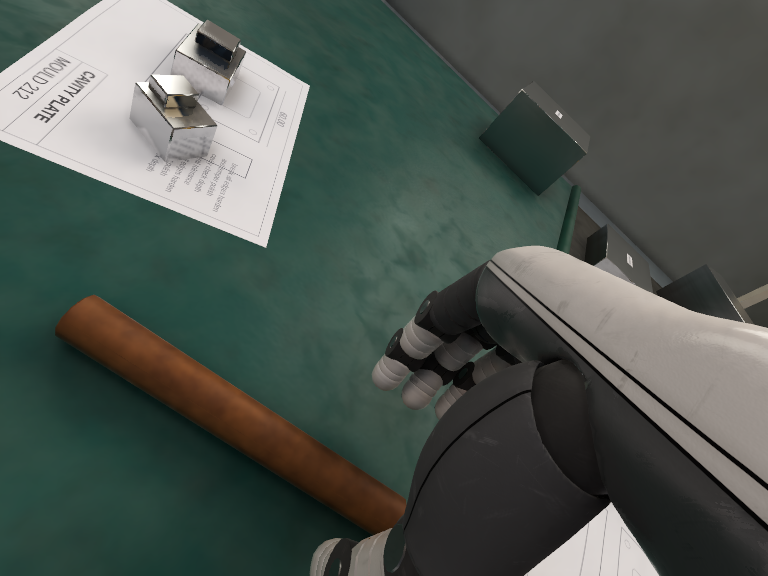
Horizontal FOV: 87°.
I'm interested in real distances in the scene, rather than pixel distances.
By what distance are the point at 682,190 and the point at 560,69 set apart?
66.3 cm

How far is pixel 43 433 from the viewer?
7.78 inches

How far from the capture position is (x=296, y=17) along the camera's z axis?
0.624m

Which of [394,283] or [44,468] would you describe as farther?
[394,283]

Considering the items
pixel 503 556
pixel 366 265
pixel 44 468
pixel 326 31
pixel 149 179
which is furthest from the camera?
pixel 326 31

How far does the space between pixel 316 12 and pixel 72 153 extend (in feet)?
1.786

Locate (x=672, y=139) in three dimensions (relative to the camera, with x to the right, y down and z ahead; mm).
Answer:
(1069, -550, 1512)

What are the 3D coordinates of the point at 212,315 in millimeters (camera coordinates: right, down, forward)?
(-118, 19, 280)

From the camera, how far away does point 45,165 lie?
27.3 centimetres

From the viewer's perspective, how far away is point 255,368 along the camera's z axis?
0.905 ft

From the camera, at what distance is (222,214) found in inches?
13.10

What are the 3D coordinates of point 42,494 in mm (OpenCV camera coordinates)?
(-156, 94, 186)

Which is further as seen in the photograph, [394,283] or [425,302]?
[394,283]

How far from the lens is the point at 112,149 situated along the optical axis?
12.16 inches

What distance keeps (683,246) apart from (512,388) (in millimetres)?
1981

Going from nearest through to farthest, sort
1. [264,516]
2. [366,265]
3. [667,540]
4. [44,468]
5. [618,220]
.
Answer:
1. [667,540]
2. [44,468]
3. [264,516]
4. [366,265]
5. [618,220]

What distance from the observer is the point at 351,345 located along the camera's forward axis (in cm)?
33.2

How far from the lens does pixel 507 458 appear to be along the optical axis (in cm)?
9.5

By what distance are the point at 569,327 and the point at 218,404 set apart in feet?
0.627

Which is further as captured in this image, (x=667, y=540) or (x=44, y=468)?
(x=44, y=468)

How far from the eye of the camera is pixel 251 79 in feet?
1.521

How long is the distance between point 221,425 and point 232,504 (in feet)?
0.145

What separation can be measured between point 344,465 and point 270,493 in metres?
0.045
